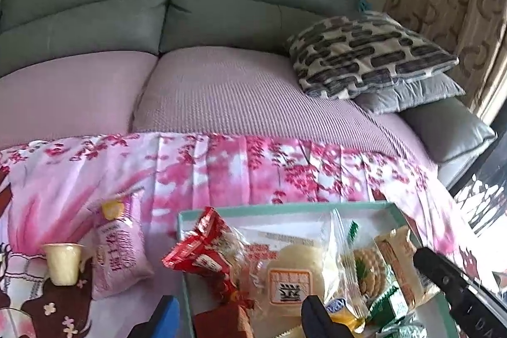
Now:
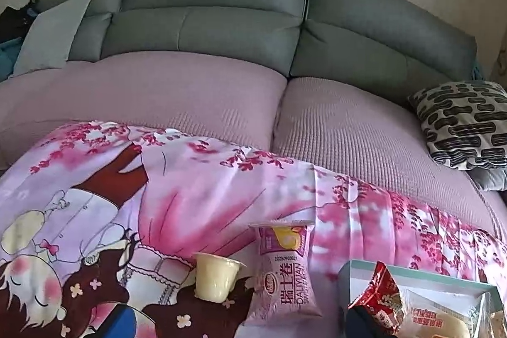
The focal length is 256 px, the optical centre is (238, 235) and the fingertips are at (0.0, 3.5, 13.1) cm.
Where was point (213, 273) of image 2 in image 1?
[57, 260]
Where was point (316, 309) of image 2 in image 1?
[146, 268]
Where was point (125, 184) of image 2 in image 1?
out of view
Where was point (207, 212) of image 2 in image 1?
[58, 208]
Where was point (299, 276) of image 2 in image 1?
[123, 242]
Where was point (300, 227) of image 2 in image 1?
[125, 197]
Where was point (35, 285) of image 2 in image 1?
out of view
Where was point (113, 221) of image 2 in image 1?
out of view
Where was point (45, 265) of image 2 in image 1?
out of view
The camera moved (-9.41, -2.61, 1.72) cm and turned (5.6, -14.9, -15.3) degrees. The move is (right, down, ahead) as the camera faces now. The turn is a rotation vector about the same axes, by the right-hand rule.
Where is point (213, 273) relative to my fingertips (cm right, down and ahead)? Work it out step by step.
Match in image 1: (57, 260)
Lens distortion: too large to triangulate
Estimated depth ≈ 20.3 cm
Right of the camera = (x - centre x) · depth / focal length = (213 - 238) · 20.3 / 256 = -2.0 cm
Down from the camera = (y - centre y) · depth / focal length = (273 - 235) · 20.3 / 256 = 3.0 cm
From the fingertips = (right, down, depth) - fingertips = (-2.0, 3.0, 20.3) - (0.0, 3.5, 13.1) = (-2.0, -0.5, 7.2) cm
Is that point where the fingertips would close? no
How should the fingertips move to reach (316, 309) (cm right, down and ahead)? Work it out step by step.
Match in image 1: (146, 268)
Lens distortion: too large to triangulate
Estimated depth ≈ 19.7 cm
Right of the camera ≈ 6.4 cm
Down from the camera ≈ 6.0 cm
From the fingertips = (right, down, depth) - fingertips = (6.4, 6.0, 19.7) - (0.0, 3.5, 13.1) = (6.4, 2.5, 6.6) cm
Is that point where the fingertips would close? no
